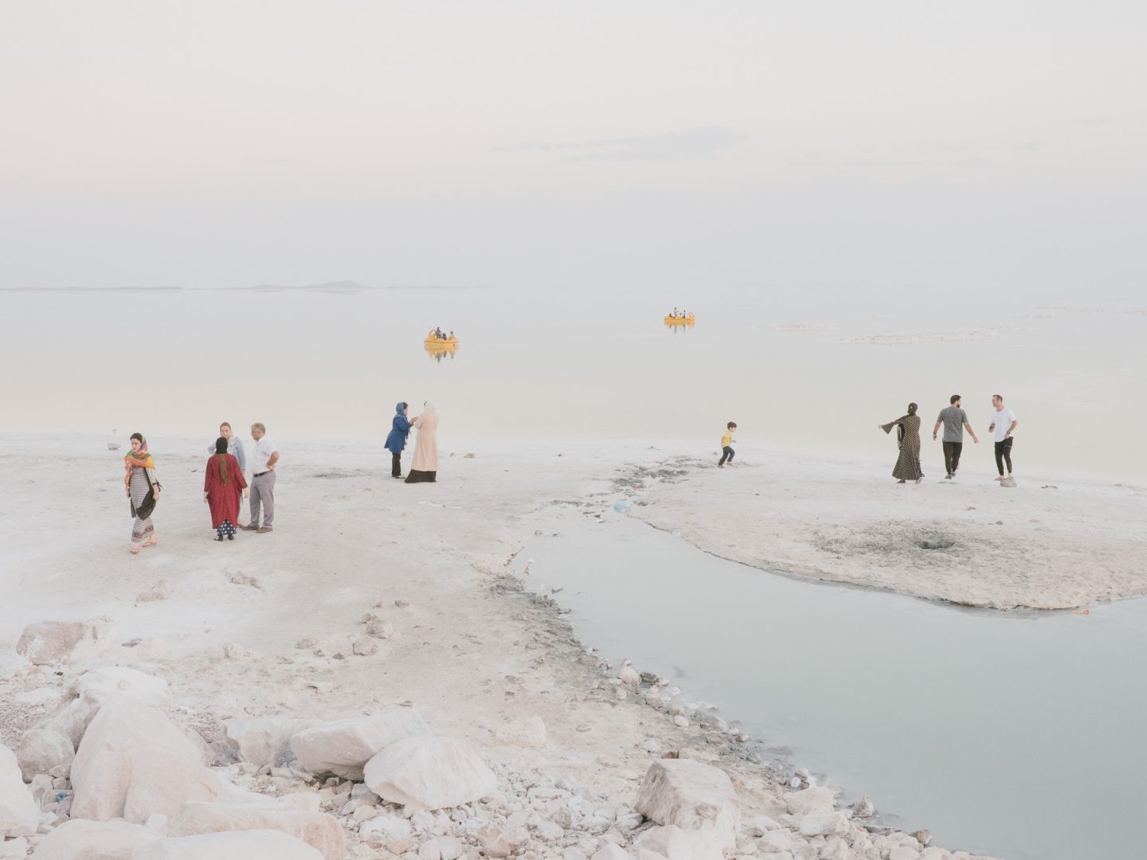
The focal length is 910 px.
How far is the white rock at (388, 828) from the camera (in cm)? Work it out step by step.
Edges: (359, 833), (410, 822)
True span ≈ 32.6 cm
Span in the image = √((410 - 359)² + (833 - 822)²) = 52 px
Depth = focal length × true span / span in the image = 910 × 32.6 / 52 = 570.5 cm
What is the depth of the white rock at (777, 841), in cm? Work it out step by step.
Edges: (757, 841), (793, 841)
True span ≈ 22.9 cm
Span in the image = 793 - 757 = 36 px
Depth = focal length × true span / span in the image = 910 × 22.9 / 36 = 578.9 cm
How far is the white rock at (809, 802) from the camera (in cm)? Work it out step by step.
Edges: (784, 803), (834, 798)
True span ≈ 36.1 cm
Span in the image = √((834 - 784)² + (803 - 798)²) = 50 px
Depth = focal length × true span / span in the image = 910 × 36.1 / 50 = 657.0 cm
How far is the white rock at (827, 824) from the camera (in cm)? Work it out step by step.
Edges: (798, 825), (849, 822)
True span ≈ 34.6 cm
Span in the image = √((849 - 798)² + (825 - 822)²) = 51 px
Depth = focal length × true span / span in the image = 910 × 34.6 / 51 = 617.4 cm
